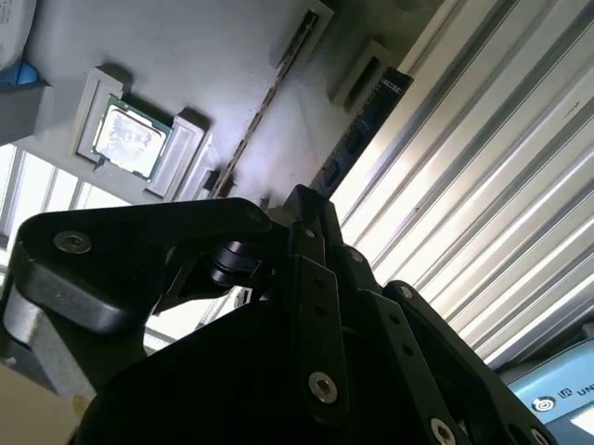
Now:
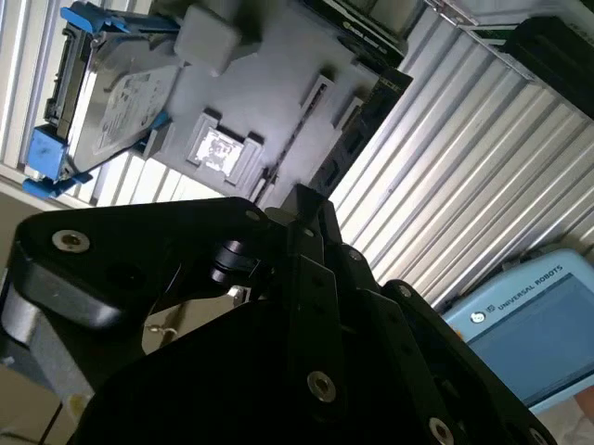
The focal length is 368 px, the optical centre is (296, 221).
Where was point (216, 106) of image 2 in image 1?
[124, 58]
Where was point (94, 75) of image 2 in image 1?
out of view
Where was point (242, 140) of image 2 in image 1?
[170, 121]
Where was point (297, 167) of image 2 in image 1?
[267, 168]
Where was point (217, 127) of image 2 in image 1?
[124, 97]
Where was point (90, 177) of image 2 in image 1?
out of view
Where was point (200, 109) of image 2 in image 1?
[94, 63]
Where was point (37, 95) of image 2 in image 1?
out of view
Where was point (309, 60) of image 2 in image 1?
out of view
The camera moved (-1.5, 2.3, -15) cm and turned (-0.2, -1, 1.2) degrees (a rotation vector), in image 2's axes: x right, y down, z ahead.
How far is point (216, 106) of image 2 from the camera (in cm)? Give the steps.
In image 1: (124, 58)
Lens distortion: small
Corrected for the turn = (124, 58) rotated by (0.2, 1, -1.2) degrees = (128, 61)
Shift in x = 128 - 216 = -88 px
Pixels from centre = 128 - 296 = -168 px
Depth = (focal length · move right - pixels from centre · move ahead) / shift = (368 · (-1.5) - (-168) · (-15)) / (-88) = (-552 - 2520) / (-88) = -3072 / (-88) = 34.9 cm
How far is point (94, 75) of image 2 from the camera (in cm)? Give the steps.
In image 1: out of view, so can't triangulate
Depth by eye ≈ 20.1 cm
